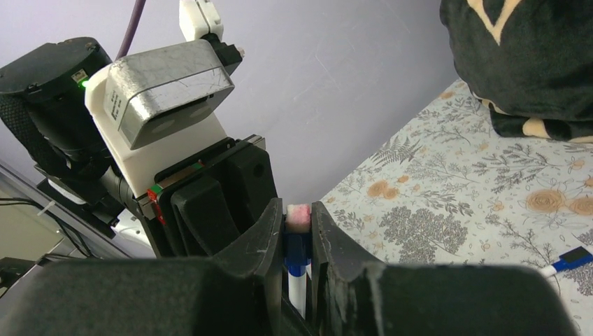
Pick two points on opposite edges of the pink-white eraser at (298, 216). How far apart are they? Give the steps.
Actual span ≈ 1.3 cm
Edge pixels: (298, 204), (298, 233)
Apparent span = 233 − 204 = 29 px
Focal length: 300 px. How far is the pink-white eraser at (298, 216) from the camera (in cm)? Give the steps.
Depth = focal length × actual span ÷ apparent span = 300 × 1.3 ÷ 29 = 13.4 cm
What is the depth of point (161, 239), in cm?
15.8
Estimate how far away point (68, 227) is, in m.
0.603
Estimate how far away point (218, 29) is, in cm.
14.1
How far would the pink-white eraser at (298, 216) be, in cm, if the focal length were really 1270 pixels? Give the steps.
Depth = focal length × actual span ÷ apparent span = 1270 × 1.3 ÷ 29 = 56.9 cm
